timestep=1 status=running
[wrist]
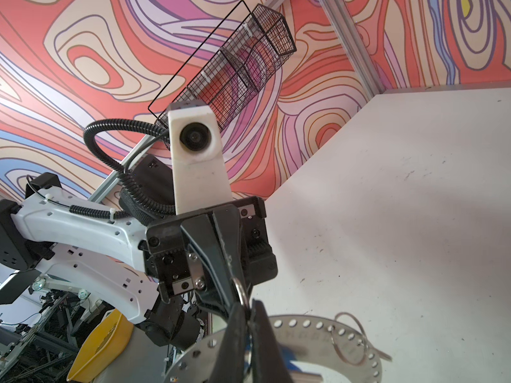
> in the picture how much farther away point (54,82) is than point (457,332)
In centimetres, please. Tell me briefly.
Approximately 28.5cm.
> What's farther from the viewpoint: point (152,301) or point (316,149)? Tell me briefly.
Point (316,149) lies farther out.
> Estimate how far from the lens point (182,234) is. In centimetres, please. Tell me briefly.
It's 15.6cm away.
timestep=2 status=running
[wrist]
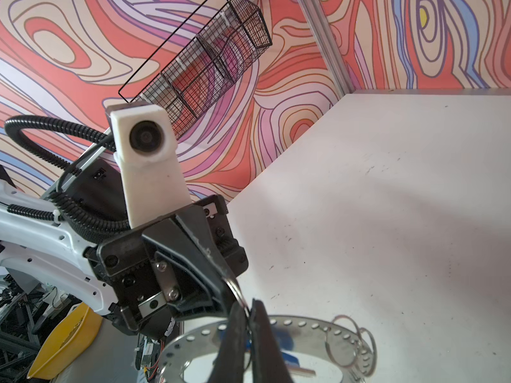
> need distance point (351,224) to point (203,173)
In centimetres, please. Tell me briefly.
Just about 48.2cm.
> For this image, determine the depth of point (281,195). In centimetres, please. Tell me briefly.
Depth: 56.0cm.
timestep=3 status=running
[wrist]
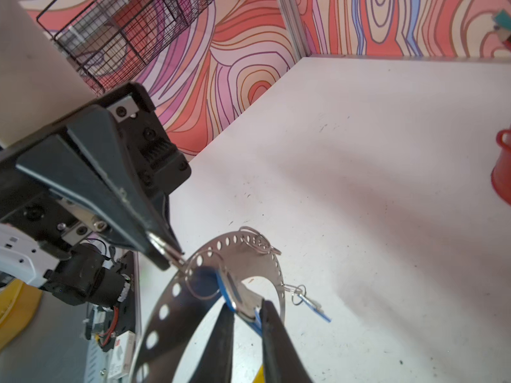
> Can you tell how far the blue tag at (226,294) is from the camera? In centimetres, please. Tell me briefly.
About 8.6cm.
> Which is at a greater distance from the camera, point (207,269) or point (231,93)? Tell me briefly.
That's point (231,93).
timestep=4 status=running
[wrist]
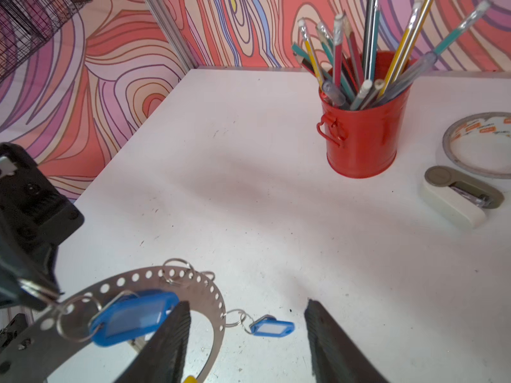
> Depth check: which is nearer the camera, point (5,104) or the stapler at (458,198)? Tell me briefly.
The stapler at (458,198) sits closer.
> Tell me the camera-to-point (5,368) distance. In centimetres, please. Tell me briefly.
I'd say 8.7cm.
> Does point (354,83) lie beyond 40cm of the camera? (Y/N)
N
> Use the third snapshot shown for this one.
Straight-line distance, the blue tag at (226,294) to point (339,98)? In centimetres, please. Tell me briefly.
Straight line: 50.2cm.
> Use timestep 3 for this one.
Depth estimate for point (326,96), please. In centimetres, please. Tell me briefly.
I'd estimate 51.2cm.
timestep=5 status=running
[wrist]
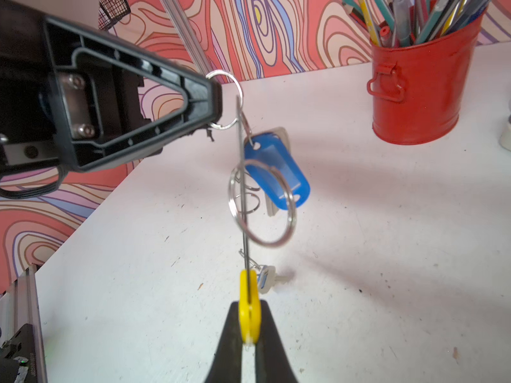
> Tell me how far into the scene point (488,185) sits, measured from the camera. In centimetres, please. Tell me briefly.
I'd say 22.1cm.
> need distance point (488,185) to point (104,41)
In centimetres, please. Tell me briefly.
They're about 32.5cm apart.
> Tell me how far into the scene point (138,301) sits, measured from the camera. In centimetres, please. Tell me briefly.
I'd estimate 30.7cm.
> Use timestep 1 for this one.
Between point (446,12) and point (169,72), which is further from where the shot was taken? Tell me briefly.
Farther: point (169,72)
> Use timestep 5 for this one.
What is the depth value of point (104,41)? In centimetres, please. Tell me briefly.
Maybe 8.9cm.
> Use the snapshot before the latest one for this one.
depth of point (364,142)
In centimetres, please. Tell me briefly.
25.7cm from the camera.
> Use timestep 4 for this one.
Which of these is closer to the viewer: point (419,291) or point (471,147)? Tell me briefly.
Looks like point (419,291).
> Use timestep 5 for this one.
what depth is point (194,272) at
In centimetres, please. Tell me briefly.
Depth: 29.9cm.
